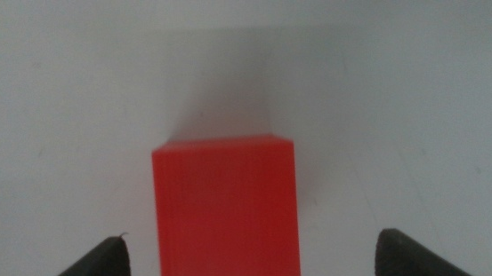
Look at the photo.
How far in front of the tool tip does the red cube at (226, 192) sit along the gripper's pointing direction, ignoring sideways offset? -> 31 mm
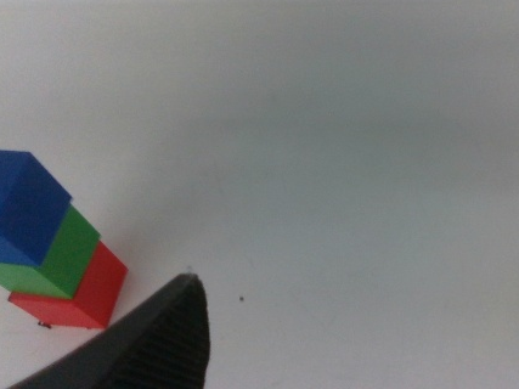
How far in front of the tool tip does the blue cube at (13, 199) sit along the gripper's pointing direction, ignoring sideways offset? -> 181 mm
